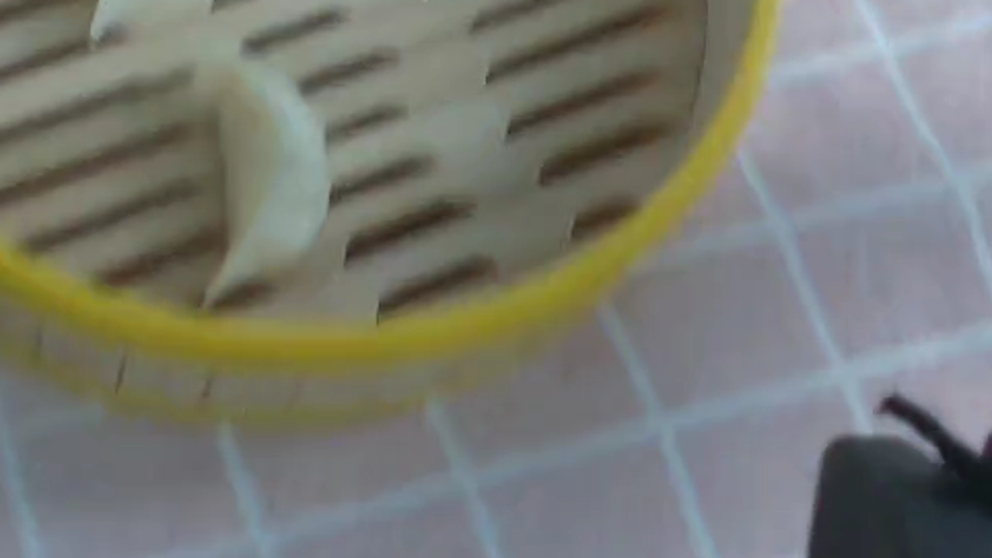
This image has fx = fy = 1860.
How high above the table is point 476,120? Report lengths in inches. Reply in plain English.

Its height is 1.0 inches.

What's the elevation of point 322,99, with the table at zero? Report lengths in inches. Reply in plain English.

Its height is 1.0 inches.

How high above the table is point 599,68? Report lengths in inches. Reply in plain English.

It's 1.1 inches up.

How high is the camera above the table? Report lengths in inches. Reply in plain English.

The camera is at 16.1 inches.

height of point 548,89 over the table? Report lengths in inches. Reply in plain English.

Its height is 1.1 inches.

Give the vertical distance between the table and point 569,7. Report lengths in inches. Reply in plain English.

It's 1.1 inches up.

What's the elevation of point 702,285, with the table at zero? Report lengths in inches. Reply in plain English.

It's 0.0 inches up.

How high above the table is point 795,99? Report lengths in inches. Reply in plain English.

It's 0.0 inches up.

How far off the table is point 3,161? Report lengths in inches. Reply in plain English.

Its height is 1.1 inches.

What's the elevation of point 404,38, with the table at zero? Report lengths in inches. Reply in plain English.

It's 1.0 inches up.

